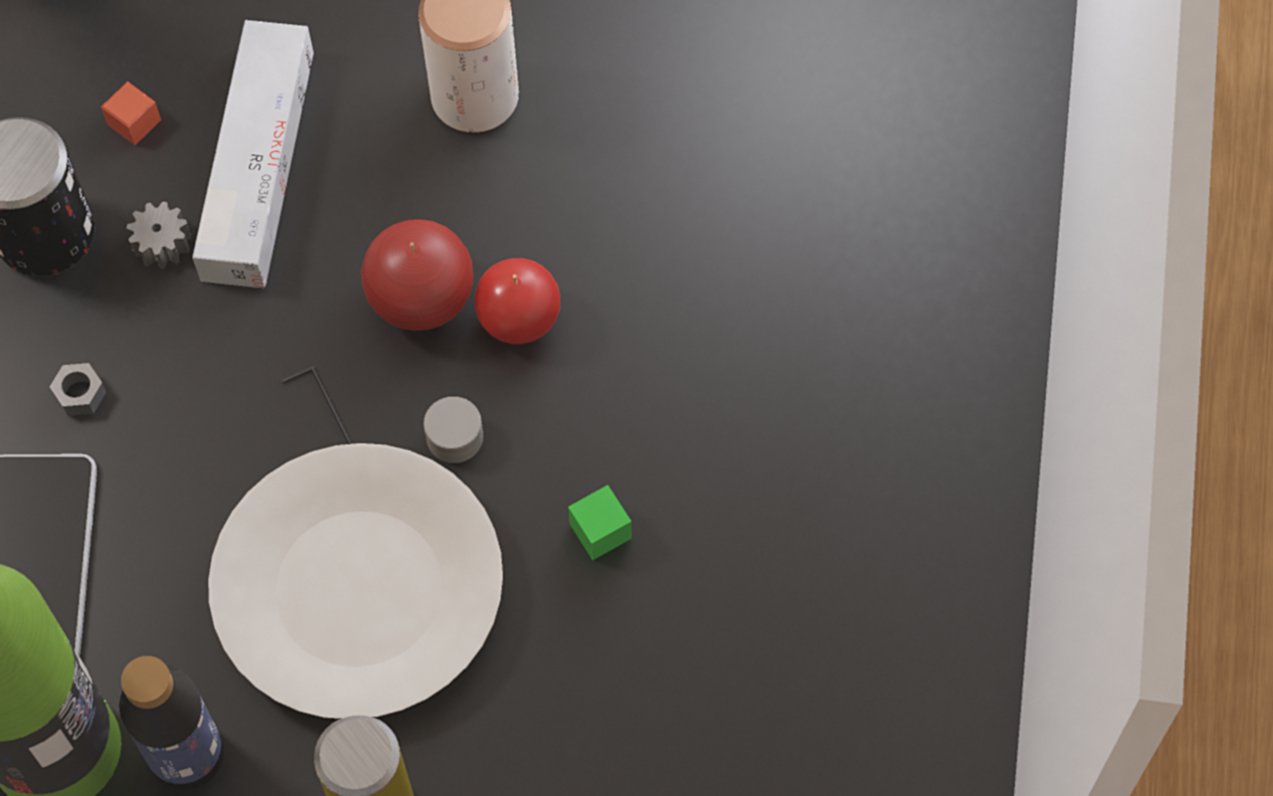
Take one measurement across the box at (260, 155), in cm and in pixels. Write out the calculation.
True span ≈ 5.4 cm
Endpoints: (216, 146), (289, 161)
Apparent span = √((289 - 216)² + (161 - 146)²) = 75 px
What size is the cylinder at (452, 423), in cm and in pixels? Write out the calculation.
True span ≈ 4.6 cm
Endpoints: (447, 398), (460, 462)
Apparent span = √((460 - 447)² + (462 - 398)²) = 65 px
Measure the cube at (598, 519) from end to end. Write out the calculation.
True span ≈ 3.9 cm
Endpoints: (586, 498), (614, 547)
Apparent span = √((614 - 586)² + (547 - 498)²) = 56 px
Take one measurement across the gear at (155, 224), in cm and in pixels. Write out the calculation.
True span ≈ 4.5 cm
Endpoints: (148, 203), (167, 261)
Apparent span = √((167 - 148)² + (261 - 203)²) = 61 px
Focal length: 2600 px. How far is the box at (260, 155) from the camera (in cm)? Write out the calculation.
Depth = focal length × true span / apparent span = 2600 × 5.4 / 75 = 187.2 cm
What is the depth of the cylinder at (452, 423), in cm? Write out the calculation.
Depth = focal length × true span / apparent span = 2600 × 4.6 / 65 = 184.0 cm
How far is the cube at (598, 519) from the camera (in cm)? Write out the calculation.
Depth = focal length × true span / apparent span = 2600 × 3.9 / 56 = 181.1 cm
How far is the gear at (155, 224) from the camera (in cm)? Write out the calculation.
Depth = focal length × true span / apparent span = 2600 × 4.5 / 61 = 191.8 cm
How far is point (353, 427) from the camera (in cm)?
186.0
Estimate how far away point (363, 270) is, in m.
1.86
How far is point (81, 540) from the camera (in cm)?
181.6
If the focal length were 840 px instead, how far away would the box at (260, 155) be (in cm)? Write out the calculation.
Depth = focal length × true span / apparent span = 840 × 5.4 / 75 = 60.5 cm
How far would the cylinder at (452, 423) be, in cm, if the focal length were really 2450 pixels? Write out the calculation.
Depth = focal length × true span / apparent span = 2450 × 4.6 / 65 = 173.4 cm
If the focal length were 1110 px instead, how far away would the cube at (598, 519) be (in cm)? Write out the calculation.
Depth = focal length × true span / apparent span = 1110 × 3.9 / 56 = 77.3 cm
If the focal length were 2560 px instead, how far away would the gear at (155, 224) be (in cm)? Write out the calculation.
Depth = focal length × true span / apparent span = 2560 × 4.5 / 61 = 188.9 cm
